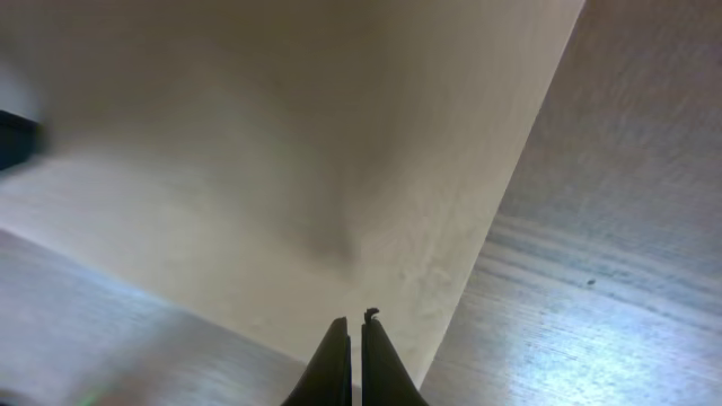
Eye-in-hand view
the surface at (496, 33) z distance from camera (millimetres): 162
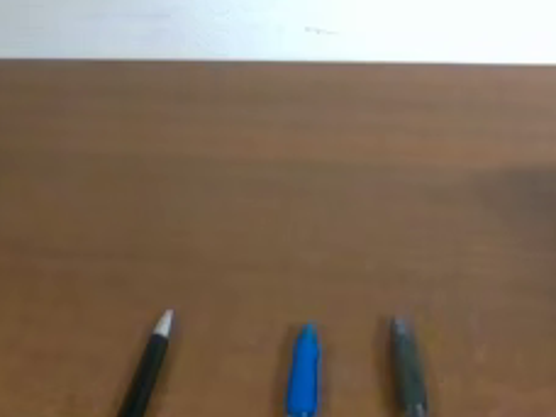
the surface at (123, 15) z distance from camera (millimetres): 622
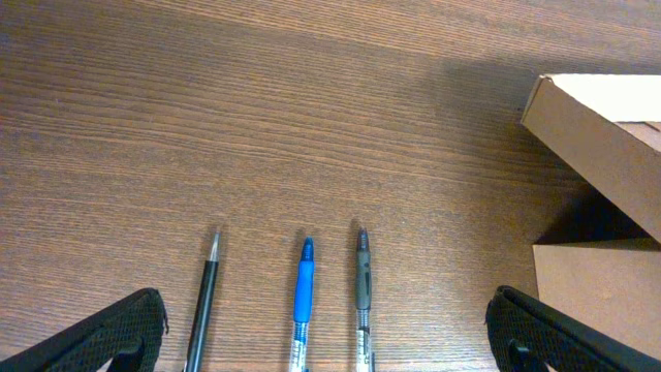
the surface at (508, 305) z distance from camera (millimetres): 85
